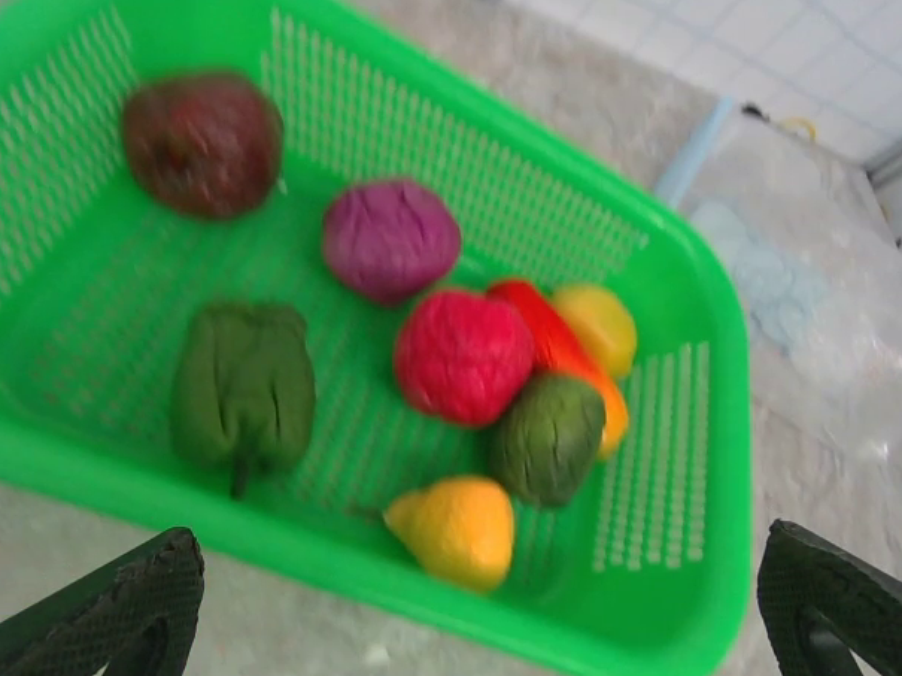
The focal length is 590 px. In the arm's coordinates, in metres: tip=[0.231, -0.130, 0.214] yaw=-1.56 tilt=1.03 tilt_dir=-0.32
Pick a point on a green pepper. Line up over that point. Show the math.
Green pepper: pixel (240, 388)
Spot straight below the gripper: (264, 615)
Error right in the image ≈ -0.031 m
Error up in the image ≈ 0.079 m
Image right, in the arm's axes = (cos(yaw), sin(yaw)) = (cos(-1.56), sin(-1.56)) = (0.011, -1.000)
Image up, in the arm's axes = (-sin(yaw), cos(yaw)) = (1.000, 0.011)
Move = error right × image right + error up × image up = -0.031 × (0.011, -1.000) + 0.079 × (1.000, 0.011) = (0.079, 0.032) m
New position = tip + move = (0.231, -0.130) + (0.079, 0.032) = (0.310, -0.098) m
Length of the move = √(0.079² + 0.032²) = 0.085 m
Lined up before moving (within 0.02 m)? 0.085 ≥ 0.02, so no
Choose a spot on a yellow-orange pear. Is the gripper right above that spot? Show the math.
Yellow-orange pear: pixel (458, 529)
Spot straight below the gripper: (264, 615)
Error right in the image ≈ 0.069 m
Error up in the image ≈ 0.034 m
Image right, in the arm's axes = (cos(yaw), sin(yaw)) = (cos(-1.56), sin(-1.56)) = (0.011, -1.000)
Image up, in the arm's axes = (-sin(yaw), cos(yaw)) = (1.000, 0.011)
Move = error right × image right + error up × image up = 0.069 × (0.011, -1.000) + 0.034 × (1.000, 0.011) = (0.035, -0.069) m
New position = tip + move = (0.231, -0.130) + (0.035, -0.069) = (0.266, -0.199) m
Length of the move = √(0.035² + (-0.069)²) = 0.077 m
Lined up (within 0.02 m)? 0.077 ≥ 0.02, so no
